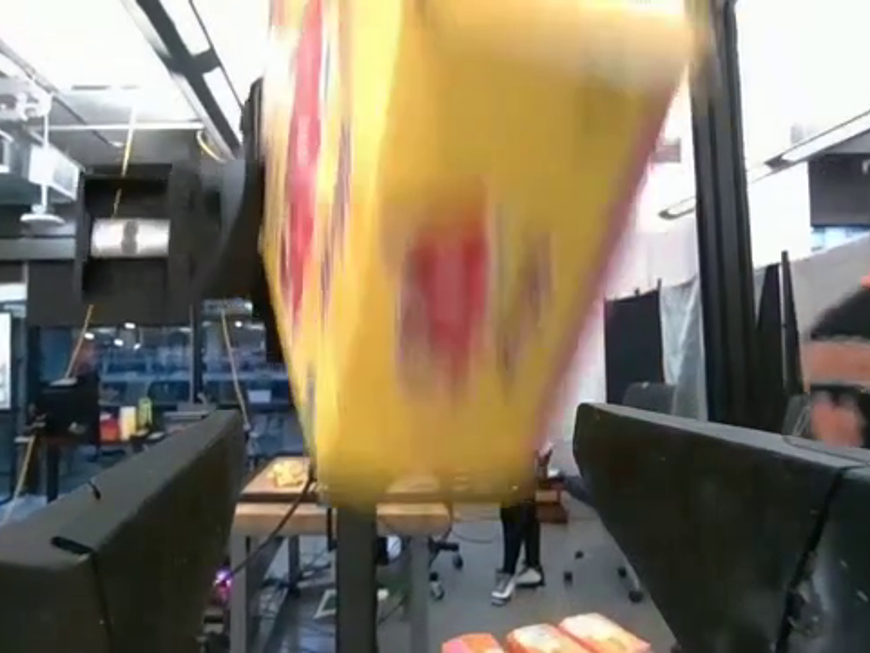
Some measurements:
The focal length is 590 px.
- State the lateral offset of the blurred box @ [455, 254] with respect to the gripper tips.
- Right: 4 mm
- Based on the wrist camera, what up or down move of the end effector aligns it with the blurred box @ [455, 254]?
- Up: 37 mm
